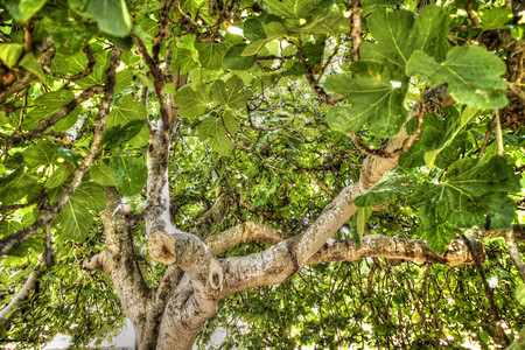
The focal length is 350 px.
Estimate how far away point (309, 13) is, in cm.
84.5
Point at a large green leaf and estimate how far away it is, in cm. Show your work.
Position in the image: (470, 194)
Endpoints: (410, 201), (518, 182)
Span in the image = sqrt((518 - 410)^2 + (201 - 182)^2) = 110 px
True span: about 24.0 cm
Depth = focal length * true span / span in the image = 350 * 24.0 / 110 = 76.4 cm
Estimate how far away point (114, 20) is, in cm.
56.5
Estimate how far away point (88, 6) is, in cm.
56.2
